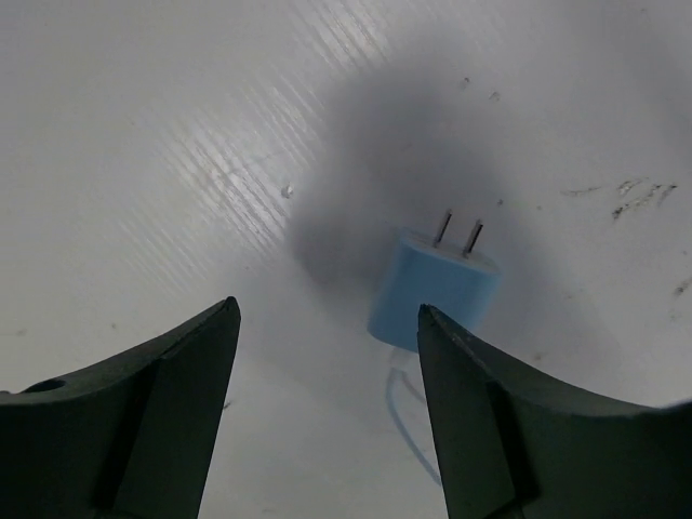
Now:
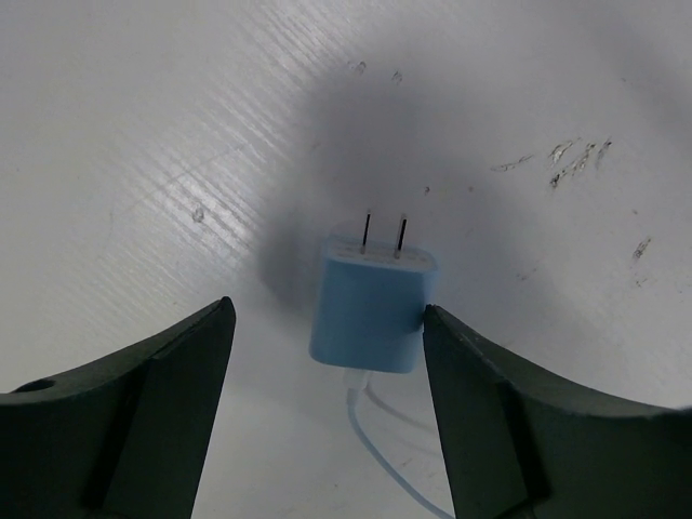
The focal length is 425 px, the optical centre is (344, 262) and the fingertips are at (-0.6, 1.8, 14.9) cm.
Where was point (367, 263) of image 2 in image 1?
[439, 256]
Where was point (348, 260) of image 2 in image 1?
[423, 250]
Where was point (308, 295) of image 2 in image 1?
[363, 279]
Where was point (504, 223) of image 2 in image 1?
[564, 243]
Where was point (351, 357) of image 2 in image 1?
[403, 339]
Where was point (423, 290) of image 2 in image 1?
[485, 290]
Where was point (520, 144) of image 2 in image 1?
[590, 174]
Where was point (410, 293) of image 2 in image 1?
[474, 290]
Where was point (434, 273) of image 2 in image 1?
[496, 277]
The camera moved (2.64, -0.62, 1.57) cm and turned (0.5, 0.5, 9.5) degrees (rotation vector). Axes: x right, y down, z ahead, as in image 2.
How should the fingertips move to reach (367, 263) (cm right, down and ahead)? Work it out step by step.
Match in image 1: (439, 256)
Lens distortion: small
Corrected for the turn = (439, 256) rotated by (-0.5, -0.5, -9.5) degrees = (433, 244)
Parallax in x = 433 - 367 = 66 px
Pixels from centre = 433 - 344 = 89 px
Depth = (focal length * move right - pixels from centre * move ahead) / parallax = (425 * 2.64 - 89 * 1.57) / 66 = (1122 - 139.73) / 66 = 982.27 / 66 = 14.9 cm
Right of the camera = (x - centre x) * depth / focal length = (367 - 344) * 14.9 / 425 = 0.8 cm
Down from the camera = (y - centre y) * depth / focal length = (263 - 262) * 14.9 / 425 = 0.0 cm
Offset = (right, down, depth) - fingertips = (0.8, 0.0, 14.9) - (-0.6, 1.8, 14.9) = (1.4, -1.8, 0.0) cm
Would the fingertips close on that exact spot? maybe
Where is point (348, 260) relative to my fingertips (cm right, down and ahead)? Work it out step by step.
Match in image 1: (423, 250)
Lens distortion: small
Corrected for the turn = (423, 250) rotated by (-0.5, -0.5, -9.5) degrees = (416, 241)
Parallax in x = 416 - 348 = 68 px
Pixels from centre = 416 - 344 = 72 px
Depth = (focal length * move right - pixels from centre * move ahead) / parallax = (425 * 2.64 - 72 * 1.57) / 68 = (1122 - 113.04) / 68 = 1008.96 / 68 = 14.8 cm
Right of the camera = (x - centre x) * depth / focal length = (348 - 344) * 14.8 / 425 = 0.1 cm
Down from the camera = (y - centre y) * depth / focal length = (260 - 262) * 14.8 / 425 = -0.1 cm
Offset = (right, down, depth) - fingertips = (0.1, -0.1, 14.8) - (-0.6, 1.8, 14.9) = (0.7, -1.9, -0.1) cm
Would the fingertips close on that exact spot? maybe
